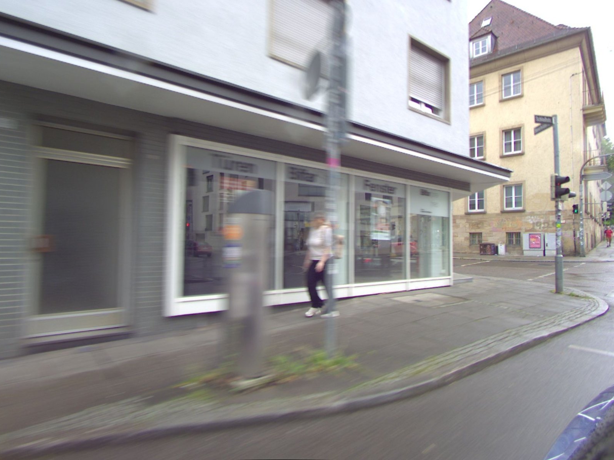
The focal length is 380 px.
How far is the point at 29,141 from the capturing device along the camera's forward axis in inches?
163

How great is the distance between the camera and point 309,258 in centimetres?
644

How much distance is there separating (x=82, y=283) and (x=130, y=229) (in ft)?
2.94

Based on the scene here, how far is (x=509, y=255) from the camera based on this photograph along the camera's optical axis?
24392 millimetres

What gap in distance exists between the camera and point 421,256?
32.6 ft

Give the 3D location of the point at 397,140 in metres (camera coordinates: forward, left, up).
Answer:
(7.07, -1.64, 1.58)

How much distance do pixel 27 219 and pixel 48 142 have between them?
3.23ft

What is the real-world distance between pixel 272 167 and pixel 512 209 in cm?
2519

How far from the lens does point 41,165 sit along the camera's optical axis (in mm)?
4439

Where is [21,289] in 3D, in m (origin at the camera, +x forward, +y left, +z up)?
(4.03, 3.15, -0.64)

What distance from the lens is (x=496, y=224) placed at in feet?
90.4

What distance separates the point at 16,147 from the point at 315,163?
14.4ft

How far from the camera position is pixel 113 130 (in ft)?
16.3

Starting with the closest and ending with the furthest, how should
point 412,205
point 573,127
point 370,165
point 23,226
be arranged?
point 23,226
point 370,165
point 412,205
point 573,127

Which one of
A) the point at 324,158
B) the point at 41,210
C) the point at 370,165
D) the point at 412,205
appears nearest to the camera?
the point at 41,210

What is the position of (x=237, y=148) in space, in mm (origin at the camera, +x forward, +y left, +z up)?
(5793, 1078, 1204)

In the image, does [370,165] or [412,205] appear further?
[412,205]

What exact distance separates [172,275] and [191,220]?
27874mm

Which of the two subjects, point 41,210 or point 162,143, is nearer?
point 41,210

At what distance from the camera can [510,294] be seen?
860cm

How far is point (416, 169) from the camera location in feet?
29.4

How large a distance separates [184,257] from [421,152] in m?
4.97

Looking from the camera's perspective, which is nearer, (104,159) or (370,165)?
(104,159)
